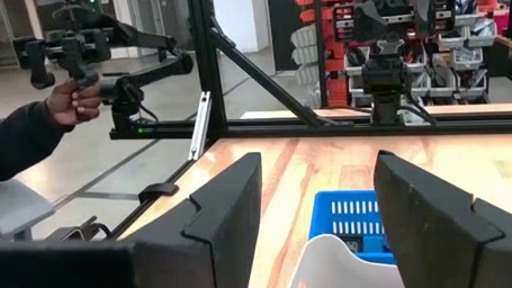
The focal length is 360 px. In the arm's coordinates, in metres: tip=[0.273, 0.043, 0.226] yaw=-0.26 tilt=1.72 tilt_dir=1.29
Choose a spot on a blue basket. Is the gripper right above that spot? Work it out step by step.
Blue basket: at (346, 215)
Where the gripper would land: below the image
Error right in the image ≈ 0.047 m
Error up in the image ≈ 0.275 m
Image right, in the arm's axes = (cos(yaw), sin(yaw)) = (cos(-0.26), sin(-0.26)) = (0.966, -0.257)
Image up, in the arm's axes = (-sin(yaw), cos(yaw)) = (0.257, 0.966)
Move = error right · image right + error up · image up = 0.047 · (0.966, -0.257) + 0.275 · (0.257, 0.966) = (0.116, 0.254) m
Goal = tip + move = (0.273, 0.043) + (0.116, 0.254) = (0.389, 0.297) m
Length of the move = √(0.116² + 0.254²) = 0.279 m
Lined up (within 0.02 m)? 0.279 ≥ 0.02, so no
